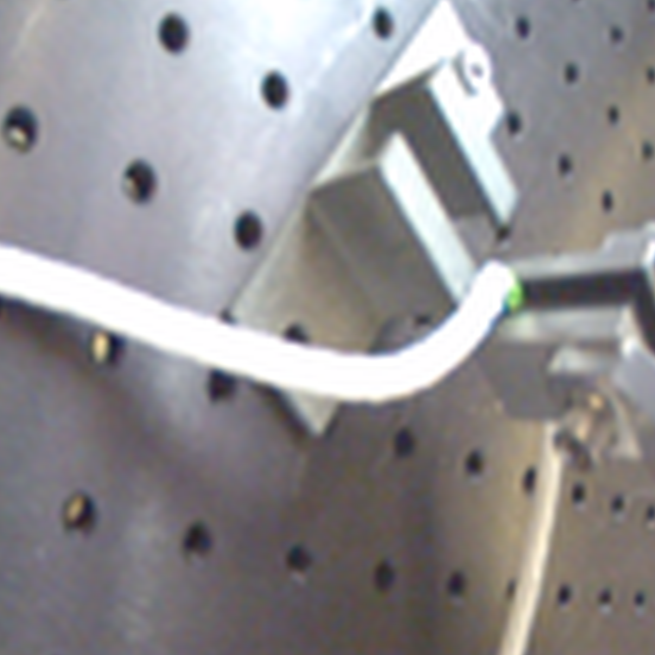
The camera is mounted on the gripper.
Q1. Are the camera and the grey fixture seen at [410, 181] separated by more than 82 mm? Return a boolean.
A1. True

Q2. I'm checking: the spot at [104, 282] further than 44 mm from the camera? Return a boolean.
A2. True

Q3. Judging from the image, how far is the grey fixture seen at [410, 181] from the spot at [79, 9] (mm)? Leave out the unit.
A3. 66

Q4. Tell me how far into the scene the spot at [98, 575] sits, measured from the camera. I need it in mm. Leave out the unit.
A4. 115

